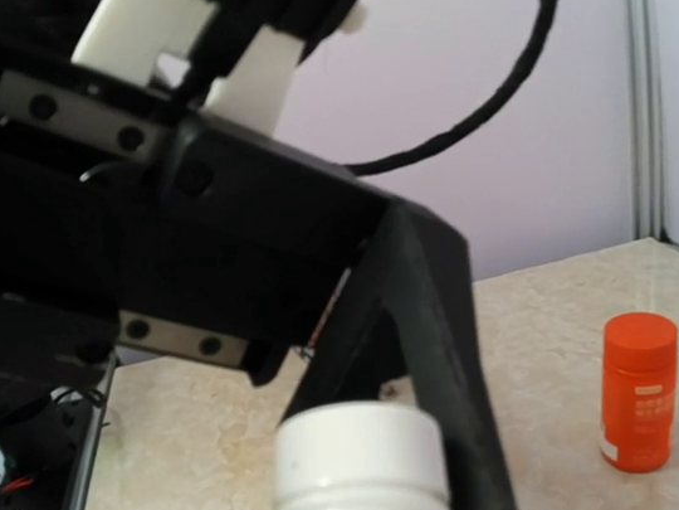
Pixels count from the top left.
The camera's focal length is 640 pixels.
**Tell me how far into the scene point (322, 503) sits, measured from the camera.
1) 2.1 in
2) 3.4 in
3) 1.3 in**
2)

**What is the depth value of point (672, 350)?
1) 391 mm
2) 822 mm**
1)

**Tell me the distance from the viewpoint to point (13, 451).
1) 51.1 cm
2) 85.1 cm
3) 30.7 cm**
1)

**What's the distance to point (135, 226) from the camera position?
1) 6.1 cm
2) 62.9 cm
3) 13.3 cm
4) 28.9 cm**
3)

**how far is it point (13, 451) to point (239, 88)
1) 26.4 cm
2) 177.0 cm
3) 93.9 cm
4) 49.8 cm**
4)

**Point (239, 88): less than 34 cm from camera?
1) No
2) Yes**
2)

